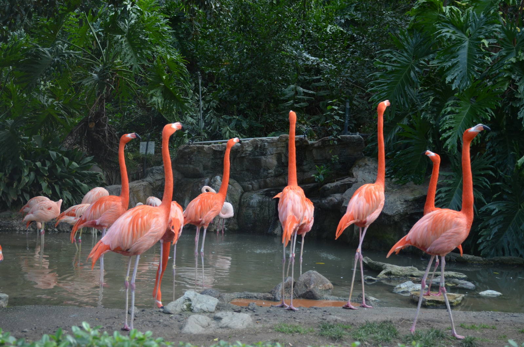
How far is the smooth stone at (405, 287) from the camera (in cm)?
708.0
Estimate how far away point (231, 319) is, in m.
4.94
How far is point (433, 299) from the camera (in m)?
5.80
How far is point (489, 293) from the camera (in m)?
6.12
